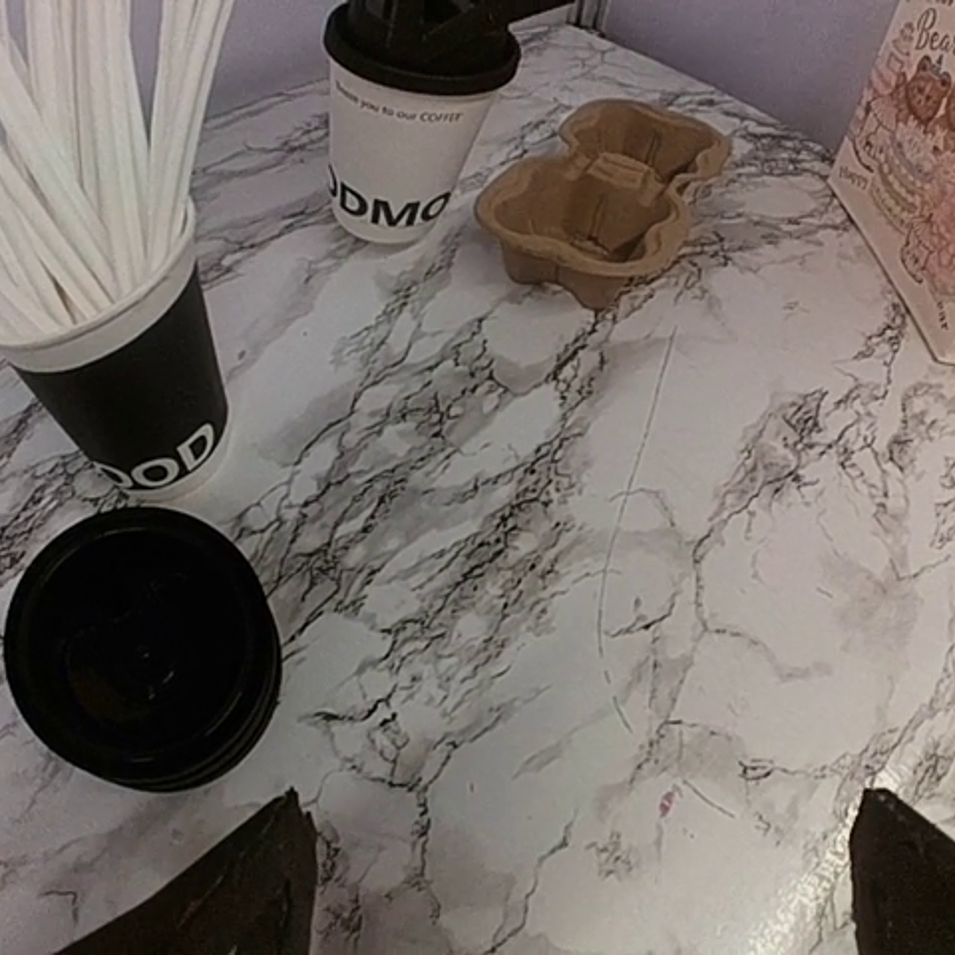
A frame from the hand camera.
Q1. If this photo were rotated a quarter turn clockwise, would the black lid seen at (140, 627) end up below or above the brown cup carrier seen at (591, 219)?
A1. above

Q2. If this image were projected onto a thin translucent screen, which side of the black lid would the brown cup carrier seem to be on, right or left, to someone standing behind the screen?
A2. left

Q3. Quick one, camera's view: which side of the marble is farther from the gripper, right or left?
A3. right

Q4. Measuring the gap starting at the marble and ending at the gripper, which direction would the ruler point, from the camera's view, right or left?
A4. left

Q5. Would the brown cup carrier lead if the black lid and the brown cup carrier got reeled in toward the camera together?
A5. no

